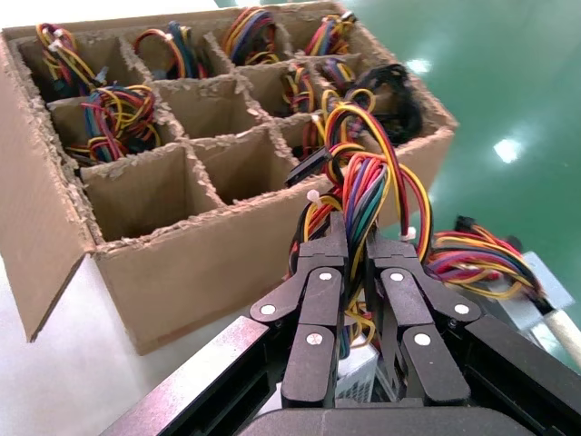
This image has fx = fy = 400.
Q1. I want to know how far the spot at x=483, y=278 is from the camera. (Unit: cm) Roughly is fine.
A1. 37

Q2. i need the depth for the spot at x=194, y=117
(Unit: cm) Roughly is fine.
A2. 45

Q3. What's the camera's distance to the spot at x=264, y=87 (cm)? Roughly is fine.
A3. 47

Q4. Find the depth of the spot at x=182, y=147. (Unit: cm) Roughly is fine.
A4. 37

